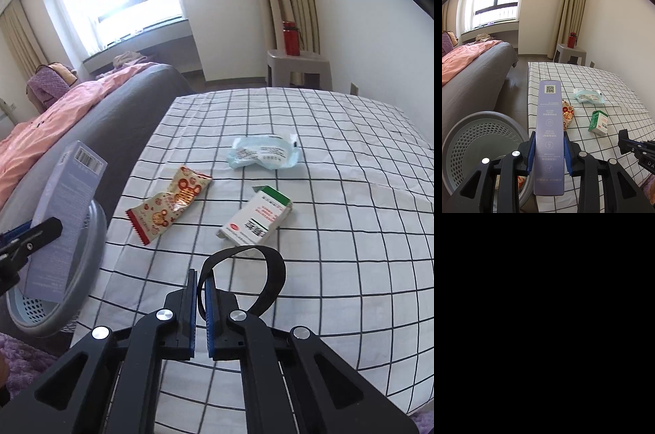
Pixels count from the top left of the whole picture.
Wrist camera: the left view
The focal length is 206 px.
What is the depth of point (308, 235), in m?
0.21
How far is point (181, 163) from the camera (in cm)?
32.1
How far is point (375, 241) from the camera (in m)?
0.17
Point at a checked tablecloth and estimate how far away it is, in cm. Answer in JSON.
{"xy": [351, 200], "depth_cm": 21.2}
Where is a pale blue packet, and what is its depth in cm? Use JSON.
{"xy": [264, 155], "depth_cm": 24.4}
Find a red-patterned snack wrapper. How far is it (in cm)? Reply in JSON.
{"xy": [170, 204], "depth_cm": 25.6}
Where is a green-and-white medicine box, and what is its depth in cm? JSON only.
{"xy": [257, 217], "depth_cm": 20.1}
